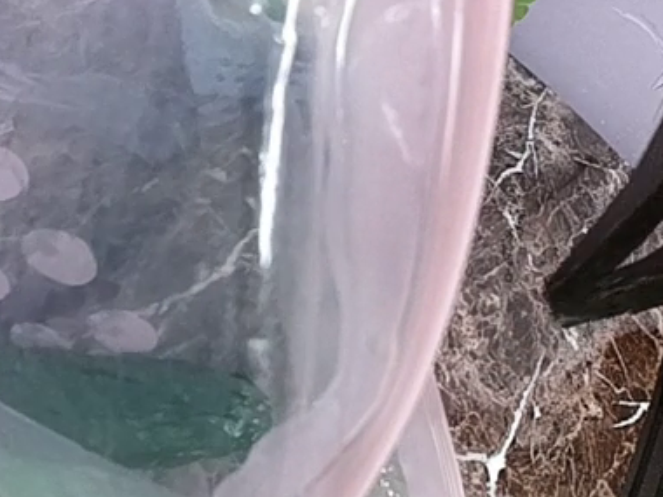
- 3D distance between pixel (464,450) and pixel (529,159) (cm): 29.1
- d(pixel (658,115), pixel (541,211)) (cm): 27.8
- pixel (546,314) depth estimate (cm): 45.0
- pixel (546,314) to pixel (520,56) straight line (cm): 38.6
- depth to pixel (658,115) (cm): 64.0
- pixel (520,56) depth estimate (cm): 69.8
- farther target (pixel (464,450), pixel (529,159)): pixel (529,159)
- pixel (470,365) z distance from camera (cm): 39.7
